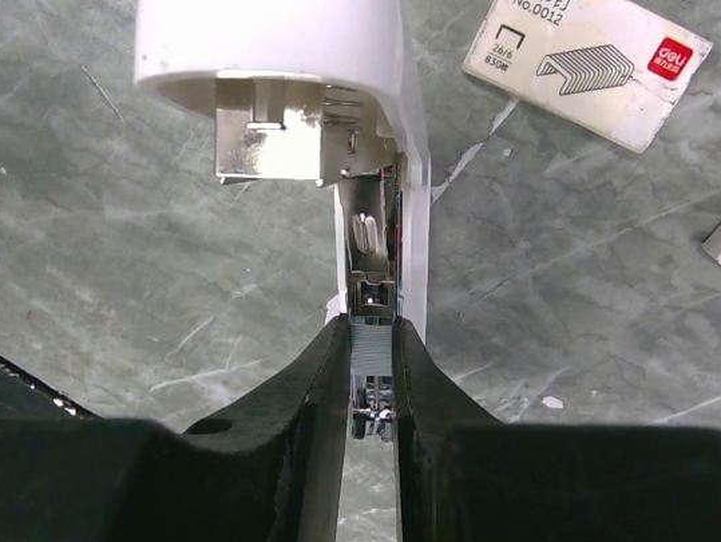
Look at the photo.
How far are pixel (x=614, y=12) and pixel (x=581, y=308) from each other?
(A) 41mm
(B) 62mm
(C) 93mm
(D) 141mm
C
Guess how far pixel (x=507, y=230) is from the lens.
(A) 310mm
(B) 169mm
B
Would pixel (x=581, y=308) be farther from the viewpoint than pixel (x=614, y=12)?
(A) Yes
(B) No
A
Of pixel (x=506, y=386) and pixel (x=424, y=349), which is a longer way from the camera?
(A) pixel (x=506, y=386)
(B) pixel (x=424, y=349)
A
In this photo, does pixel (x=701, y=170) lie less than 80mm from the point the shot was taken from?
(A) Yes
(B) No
B
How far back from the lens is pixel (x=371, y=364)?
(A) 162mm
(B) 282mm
A
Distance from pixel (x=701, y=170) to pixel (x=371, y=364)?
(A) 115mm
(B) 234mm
A
